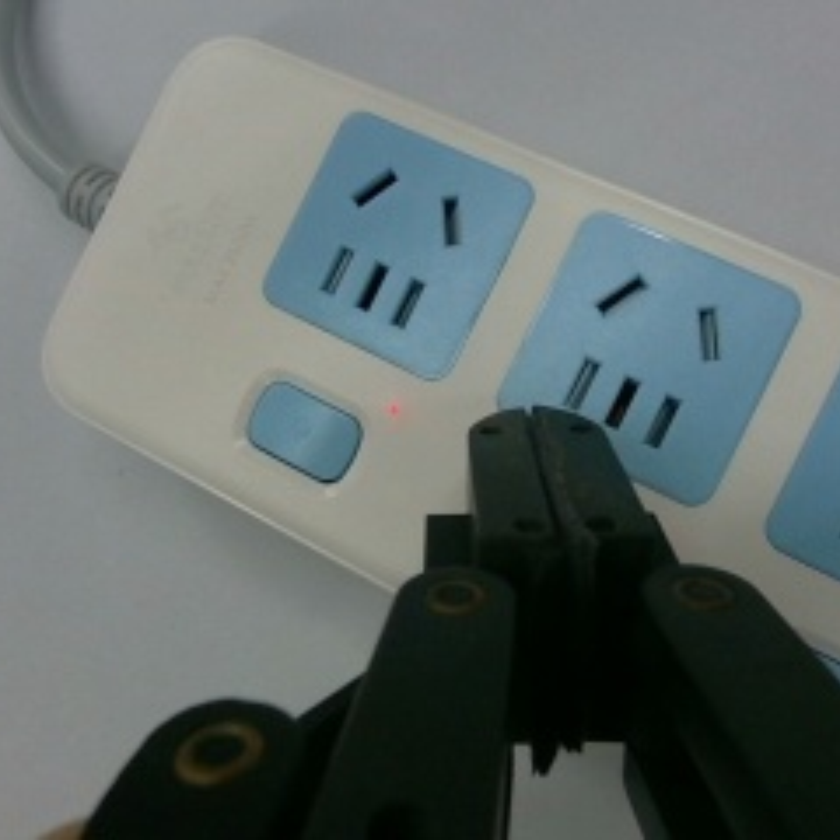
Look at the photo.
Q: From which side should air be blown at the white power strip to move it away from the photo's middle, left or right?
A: Right
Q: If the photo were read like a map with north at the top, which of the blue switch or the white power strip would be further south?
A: The blue switch
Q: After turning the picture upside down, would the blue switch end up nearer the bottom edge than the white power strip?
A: No
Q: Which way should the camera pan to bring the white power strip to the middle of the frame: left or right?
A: Left
